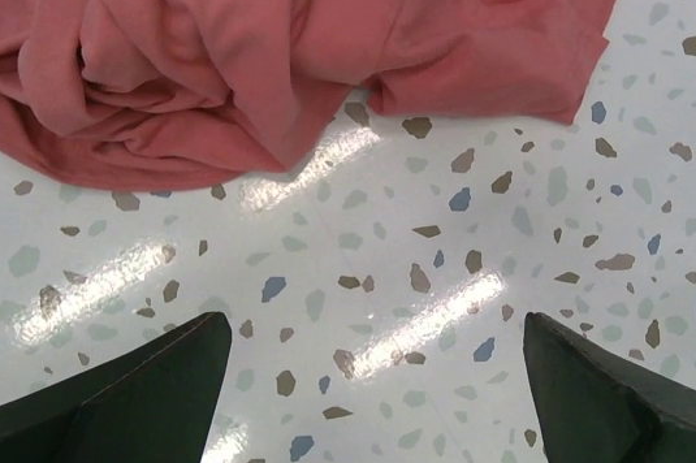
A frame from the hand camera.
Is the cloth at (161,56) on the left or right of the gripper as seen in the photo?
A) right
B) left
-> B)
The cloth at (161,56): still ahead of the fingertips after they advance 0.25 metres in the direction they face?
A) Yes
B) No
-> B)
